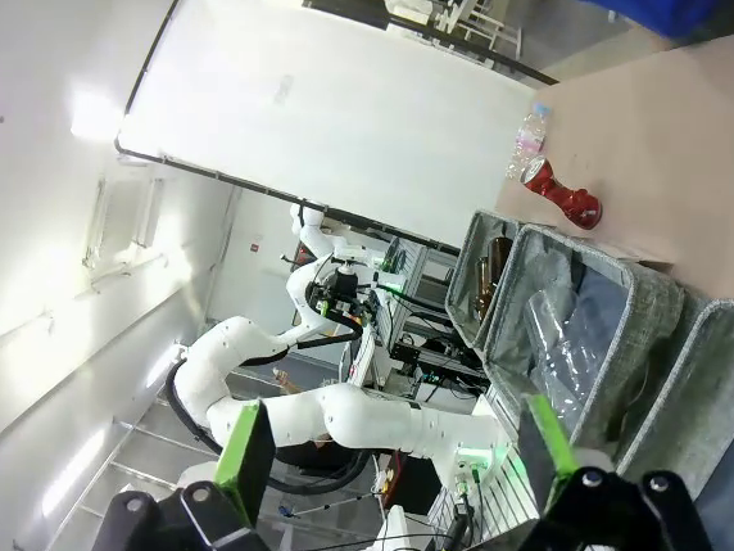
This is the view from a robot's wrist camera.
Prompt: Find the real distance, not the image one, between the point at x=611, y=409 and the point at x=150, y=265. I need it in m. A rough figure will do.
Response: About 3.6 m, straight-line.

Prompt: How far into the scene is the point at x=112, y=333, counting from the camera in m? A rough figure will do.
Response: I'd estimate 3.0 m.

Prompt: What depth would a depth sensor at the camera report for the point at x=69, y=419 in m? A rough figure will do.
Response: Estimated at 2.5 m.

Prompt: What's the camera depth reading for the point at x=150, y=265 in m? A rough figure will do.
Response: The camera is 3.4 m from the point at x=150, y=265.

Prompt: What's the depth to the point at x=611, y=409 in m? A rough figure will do.
Response: It's 0.4 m away.

Prompt: how far away is the point at x=114, y=177 from the camera in this shot
I need it in m. A rough figure will do.
Response: Looks like 2.5 m.

Prompt: Checking: how far is the point at x=195, y=16 from my camera right now in m? A rough figure will do.
Response: That's 1.8 m.

